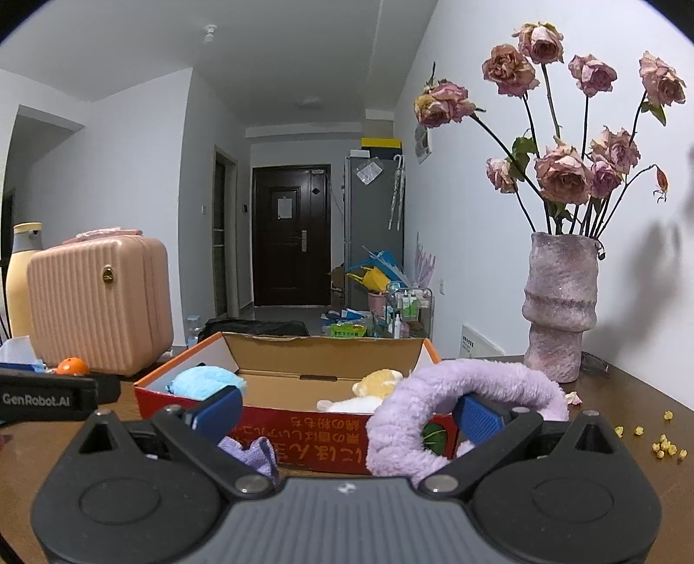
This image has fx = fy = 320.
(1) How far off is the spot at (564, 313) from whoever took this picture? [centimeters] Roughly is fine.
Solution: Approximately 41 cm.
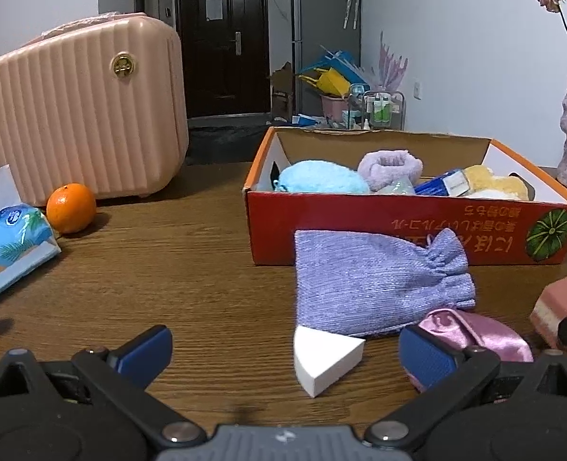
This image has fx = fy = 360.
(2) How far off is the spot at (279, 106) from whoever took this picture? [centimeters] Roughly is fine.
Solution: Approximately 430 cm.
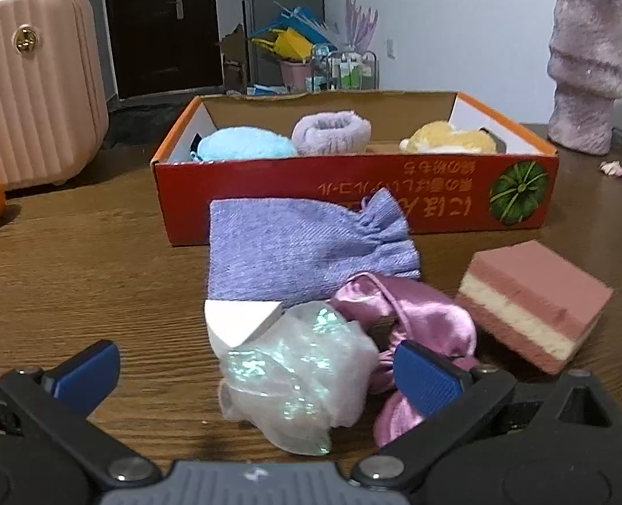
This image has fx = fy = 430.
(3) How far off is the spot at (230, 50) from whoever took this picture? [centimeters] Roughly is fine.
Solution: Approximately 397 cm.
